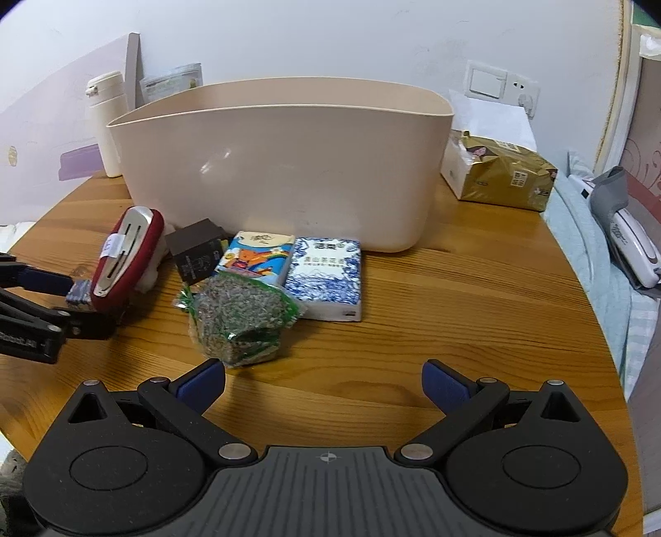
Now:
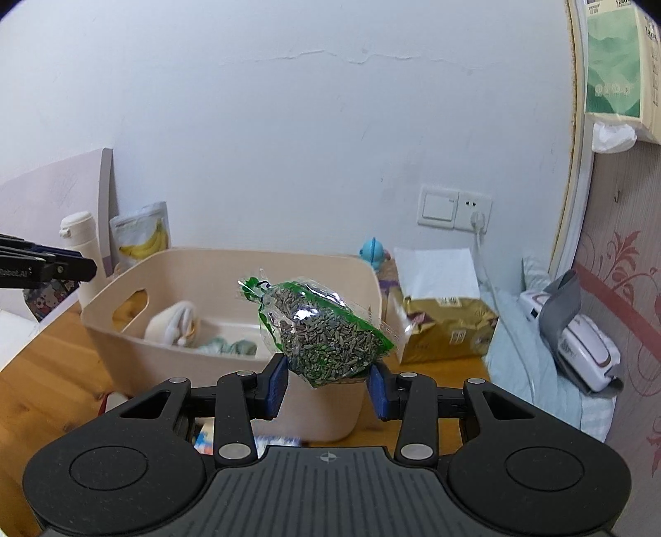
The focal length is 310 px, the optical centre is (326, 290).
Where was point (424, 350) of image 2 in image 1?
[484, 187]
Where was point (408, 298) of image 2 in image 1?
[466, 133]
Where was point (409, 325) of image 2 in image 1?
[470, 157]
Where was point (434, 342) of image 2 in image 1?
[495, 180]
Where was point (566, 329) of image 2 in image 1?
[617, 214]
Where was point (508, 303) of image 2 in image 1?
[560, 177]
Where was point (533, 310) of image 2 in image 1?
[584, 190]
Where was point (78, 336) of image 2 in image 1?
[100, 194]
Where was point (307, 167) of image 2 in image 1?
[351, 33]
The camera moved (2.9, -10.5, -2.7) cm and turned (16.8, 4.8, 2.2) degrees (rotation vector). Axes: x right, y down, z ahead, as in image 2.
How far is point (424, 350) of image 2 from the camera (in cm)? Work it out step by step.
Match in image 1: (484, 187)
Lens distortion: too large to triangulate
Depth by eye ≈ 37.5 cm
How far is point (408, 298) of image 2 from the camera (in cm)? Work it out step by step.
Match in image 1: (466, 133)
Lens distortion: too large to triangulate
Depth by eye ≈ 39.0 cm
